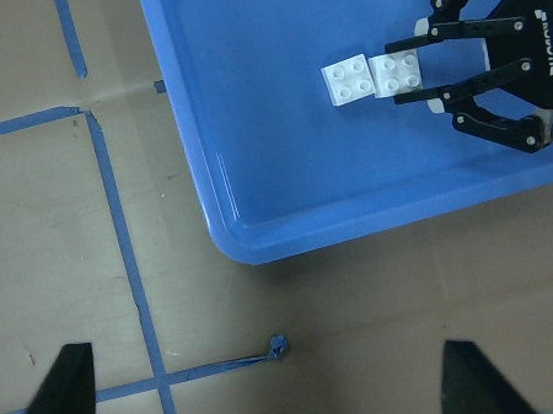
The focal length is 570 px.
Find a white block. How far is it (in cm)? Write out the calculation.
Pixel: (348, 79)
Endpoints: (326, 88), (368, 73)
Apparent size = sqrt((368 - 326)**2 + (88 - 73)**2) = 45 px
Actual size ~ 3.4 cm
Depth = focal length * actual size / apparent size = 570 * 3.4 / 45 = 43.1 cm
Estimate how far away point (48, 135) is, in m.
0.469
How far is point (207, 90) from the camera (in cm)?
46.3
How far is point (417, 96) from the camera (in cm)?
41.0
